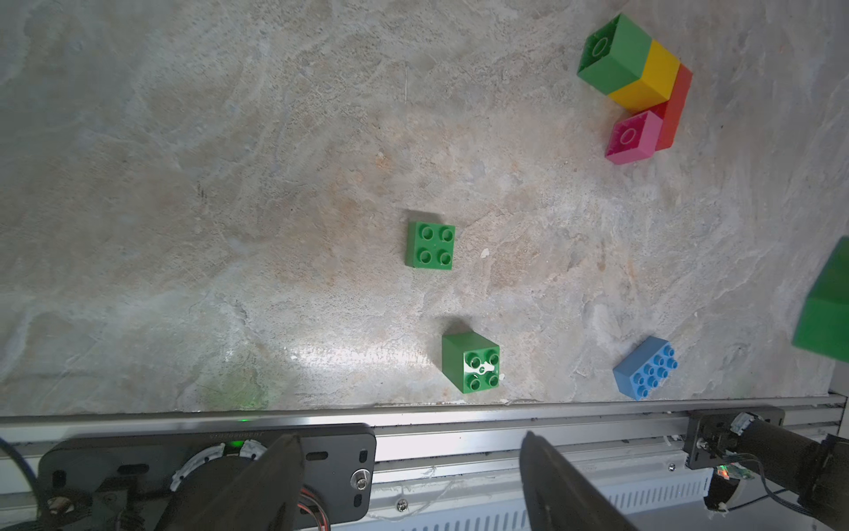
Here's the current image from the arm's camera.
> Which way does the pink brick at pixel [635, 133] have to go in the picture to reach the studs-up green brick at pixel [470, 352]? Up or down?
Down.
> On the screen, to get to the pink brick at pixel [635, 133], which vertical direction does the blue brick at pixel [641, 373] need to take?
Up.
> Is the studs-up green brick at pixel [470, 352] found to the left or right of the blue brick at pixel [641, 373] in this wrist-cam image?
Left.
